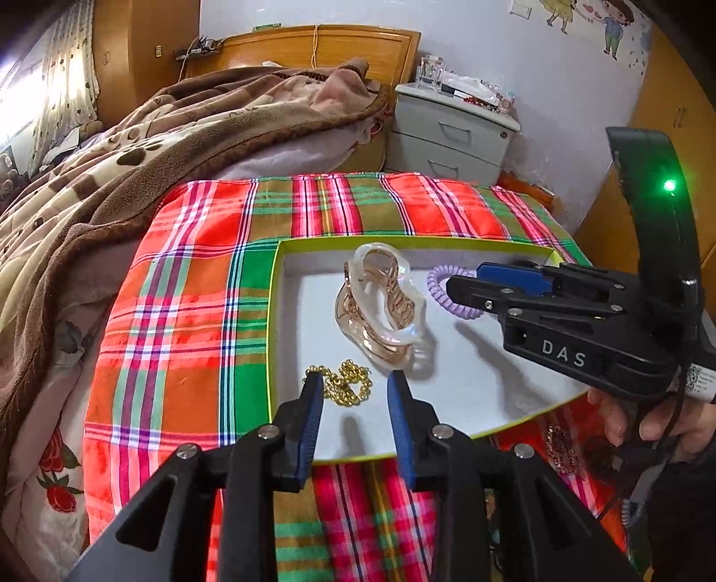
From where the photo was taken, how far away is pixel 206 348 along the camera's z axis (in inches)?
6.63

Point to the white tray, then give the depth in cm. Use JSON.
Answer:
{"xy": [447, 384], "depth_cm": 16.9}

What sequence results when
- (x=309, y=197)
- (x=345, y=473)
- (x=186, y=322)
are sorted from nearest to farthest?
(x=345, y=473), (x=186, y=322), (x=309, y=197)

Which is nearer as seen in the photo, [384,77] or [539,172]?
[384,77]

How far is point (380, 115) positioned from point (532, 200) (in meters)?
0.640

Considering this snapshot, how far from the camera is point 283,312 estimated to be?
0.183m

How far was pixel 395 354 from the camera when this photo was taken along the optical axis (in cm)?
16.4

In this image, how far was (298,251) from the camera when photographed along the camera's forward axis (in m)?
0.203

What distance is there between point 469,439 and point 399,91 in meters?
0.902

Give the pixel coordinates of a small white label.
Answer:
(701, 381)

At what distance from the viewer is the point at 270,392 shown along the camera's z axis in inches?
4.94

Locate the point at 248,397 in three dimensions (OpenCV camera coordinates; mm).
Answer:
(-64, 55, 153)

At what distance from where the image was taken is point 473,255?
0.231 m

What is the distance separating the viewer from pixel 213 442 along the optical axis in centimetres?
13.2

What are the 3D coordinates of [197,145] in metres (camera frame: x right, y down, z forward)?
(-0.265, -0.276, 0.350)

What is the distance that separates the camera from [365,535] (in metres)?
0.112

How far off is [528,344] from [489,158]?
0.859 metres

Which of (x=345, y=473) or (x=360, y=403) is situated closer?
(x=345, y=473)

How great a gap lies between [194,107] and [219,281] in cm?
90.6
